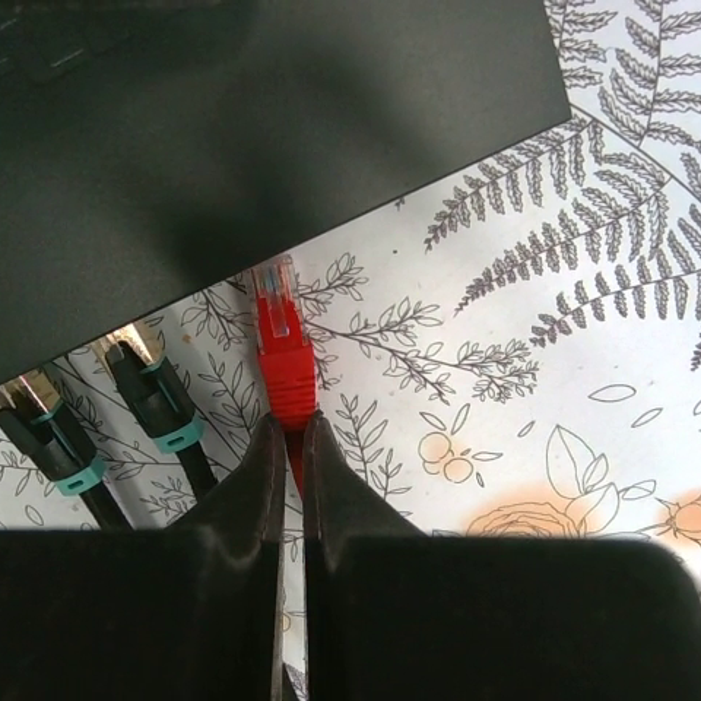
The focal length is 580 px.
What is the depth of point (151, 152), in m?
0.103
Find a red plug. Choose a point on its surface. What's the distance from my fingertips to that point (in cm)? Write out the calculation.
Where the fingertips would meet: at (297, 431), depth ≈ 14.9 cm
Red plug: at (284, 349), depth ≈ 13.4 cm
Forward = object depth - fingertip depth = 13.4 - 14.9 = -1.5 cm
Right of the fingertips ≈ -0.3 cm
Down from the fingertips ≈ -2.1 cm
Straight-line distance = sqrt(forward^2 + right^2 + down^2) = sqrt((-1.5)^2 + (-0.3)^2 + (-2.1)^2) = 2.6 cm
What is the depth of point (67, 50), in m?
0.096
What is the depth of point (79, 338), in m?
0.116
